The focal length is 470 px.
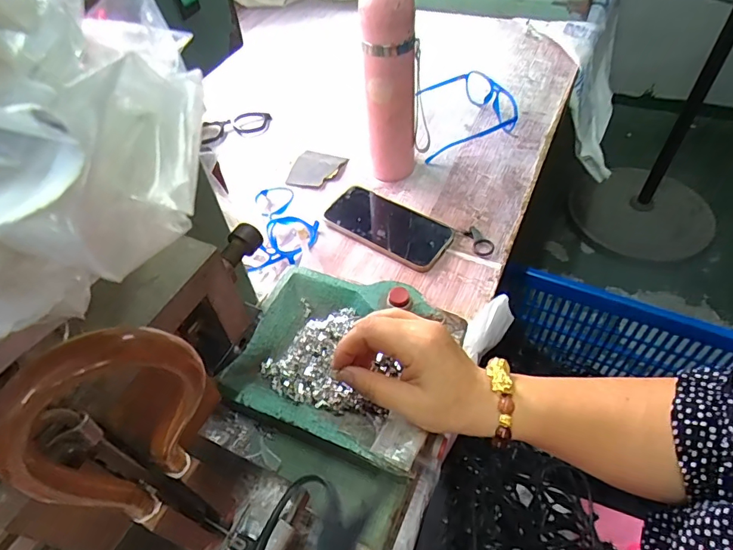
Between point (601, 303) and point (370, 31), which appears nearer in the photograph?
point (370, 31)

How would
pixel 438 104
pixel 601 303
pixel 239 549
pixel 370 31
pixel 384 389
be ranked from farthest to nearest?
pixel 601 303, pixel 438 104, pixel 370 31, pixel 384 389, pixel 239 549

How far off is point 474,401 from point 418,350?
0.188 feet

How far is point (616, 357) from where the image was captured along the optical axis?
1.027 meters

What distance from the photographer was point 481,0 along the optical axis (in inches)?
38.92

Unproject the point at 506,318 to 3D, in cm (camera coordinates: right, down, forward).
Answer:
(15.5, 4.9, 51.8)

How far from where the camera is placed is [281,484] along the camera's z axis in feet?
0.775

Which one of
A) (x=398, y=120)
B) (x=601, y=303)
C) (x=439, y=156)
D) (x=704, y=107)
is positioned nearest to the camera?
(x=398, y=120)

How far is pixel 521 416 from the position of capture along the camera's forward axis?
347 mm

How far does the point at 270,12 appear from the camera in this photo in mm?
1097

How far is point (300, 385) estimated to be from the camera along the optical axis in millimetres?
399

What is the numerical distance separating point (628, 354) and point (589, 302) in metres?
0.172

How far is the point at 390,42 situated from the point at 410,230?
0.216 meters

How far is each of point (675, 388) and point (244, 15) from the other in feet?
3.780

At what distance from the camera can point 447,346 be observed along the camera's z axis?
34.6cm

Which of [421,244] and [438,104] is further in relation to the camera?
[438,104]

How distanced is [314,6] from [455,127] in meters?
0.543

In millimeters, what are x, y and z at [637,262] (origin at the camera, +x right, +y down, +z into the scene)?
(850, -38, 1463)

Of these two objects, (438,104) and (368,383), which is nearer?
(368,383)

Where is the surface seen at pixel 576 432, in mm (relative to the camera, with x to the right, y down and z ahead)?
(155, 116, 344)

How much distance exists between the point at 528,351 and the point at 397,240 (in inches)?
26.40

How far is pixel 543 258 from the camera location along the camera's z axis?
1.555m

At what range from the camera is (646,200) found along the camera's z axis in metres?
1.579
